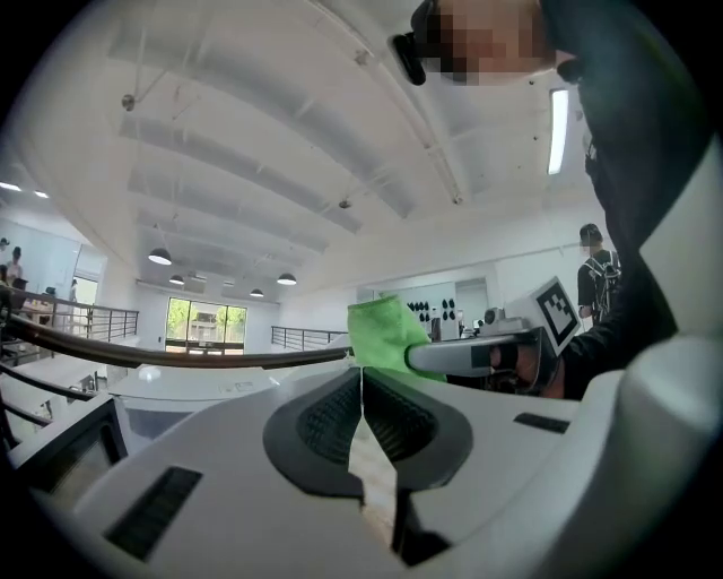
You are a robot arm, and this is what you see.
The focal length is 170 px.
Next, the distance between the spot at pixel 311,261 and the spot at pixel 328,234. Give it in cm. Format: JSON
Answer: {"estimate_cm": 124.9}
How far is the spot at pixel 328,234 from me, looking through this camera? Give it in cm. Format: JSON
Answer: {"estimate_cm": 431.3}
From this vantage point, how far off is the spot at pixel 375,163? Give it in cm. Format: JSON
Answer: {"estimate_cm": 234.6}
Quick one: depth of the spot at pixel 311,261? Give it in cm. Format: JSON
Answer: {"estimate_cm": 518.2}
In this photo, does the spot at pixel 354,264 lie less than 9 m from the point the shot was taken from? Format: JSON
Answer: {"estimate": true}
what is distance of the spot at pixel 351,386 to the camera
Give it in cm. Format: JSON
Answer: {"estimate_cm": 9.5}
